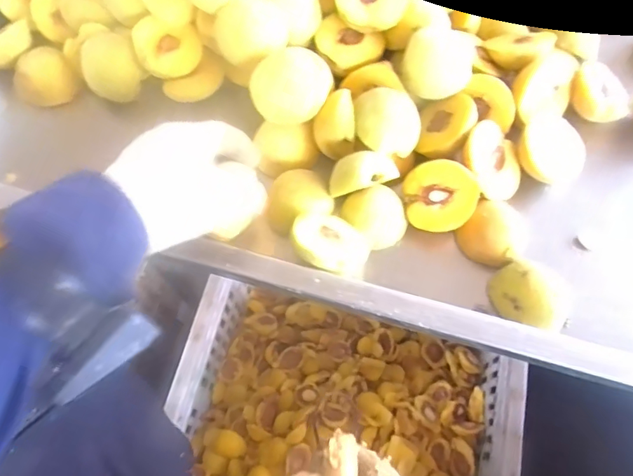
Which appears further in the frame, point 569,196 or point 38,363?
point 569,196

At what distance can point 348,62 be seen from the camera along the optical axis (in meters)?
0.47

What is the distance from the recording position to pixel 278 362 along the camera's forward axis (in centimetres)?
62.6

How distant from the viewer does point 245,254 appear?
0.40 metres

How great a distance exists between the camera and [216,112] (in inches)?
20.89

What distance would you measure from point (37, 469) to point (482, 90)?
18.73 inches

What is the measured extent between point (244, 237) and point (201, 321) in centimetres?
12.5

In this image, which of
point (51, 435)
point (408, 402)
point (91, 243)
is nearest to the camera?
point (91, 243)

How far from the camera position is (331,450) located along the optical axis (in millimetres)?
280

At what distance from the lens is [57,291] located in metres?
0.28

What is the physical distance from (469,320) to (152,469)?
276 millimetres

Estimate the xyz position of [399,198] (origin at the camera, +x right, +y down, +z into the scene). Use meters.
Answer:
(0.074, -0.035, 0.443)

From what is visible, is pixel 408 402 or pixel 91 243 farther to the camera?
pixel 408 402

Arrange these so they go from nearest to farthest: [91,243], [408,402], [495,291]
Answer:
1. [91,243]
2. [495,291]
3. [408,402]

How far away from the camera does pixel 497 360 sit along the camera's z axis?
0.57 metres

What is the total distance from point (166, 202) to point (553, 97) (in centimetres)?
37.7

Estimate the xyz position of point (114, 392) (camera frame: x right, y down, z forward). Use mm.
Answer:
(-163, 125, 400)

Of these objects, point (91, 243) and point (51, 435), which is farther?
point (51, 435)

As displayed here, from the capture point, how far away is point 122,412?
0.40 meters

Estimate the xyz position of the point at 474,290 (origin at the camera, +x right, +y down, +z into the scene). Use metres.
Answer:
(0.138, 0.046, 0.434)

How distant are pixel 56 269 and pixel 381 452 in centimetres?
40.4

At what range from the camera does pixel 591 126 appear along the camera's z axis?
51.8 cm

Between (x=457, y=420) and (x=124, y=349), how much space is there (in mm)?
427
